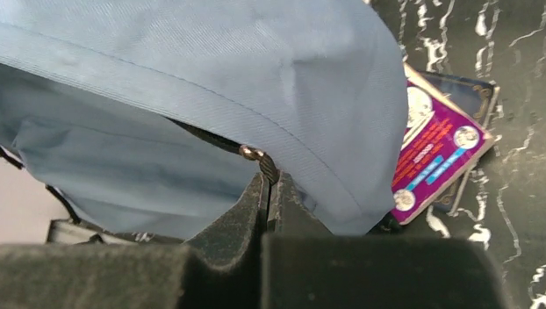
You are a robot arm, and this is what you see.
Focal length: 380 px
Operator: distance the purple book @ (438,147) and pixel (235,223)
Measure in centimeters. Roughly is fine. Tell me briefly.
Robot: Estimated: 34 cm.
Operator: distance pixel (113,305) and pixel (501,271)
Measure in centimeters. Roughly is fine. Tell me briefly.
Robot: Estimated: 44 cm.
Operator: distance pixel (31,229) and pixel (460,156)
Measure in centimeters. Roughly is fine. Tell me briefly.
Robot: Estimated: 83 cm.
Operator: distance pixel (394,1) and pixel (406,176)
Measure in centimeters. Roughly is fine. Tell me briefly.
Robot: Estimated: 24 cm.
Operator: Can you tell if pixel (113,305) is closer to the camera than the purple book @ (438,147)? Answer yes or no.
Robot: yes
Operator: Who's farther from the camera here, pixel (394,1) or pixel (501,271)? Answer in a sentence.
Robot: It would be pixel (394,1).
Operator: In this picture, how far from the camera is pixel (31,229), in centimeters? Roughly is fine. Answer in a sentence.
Robot: It's 81 cm away.
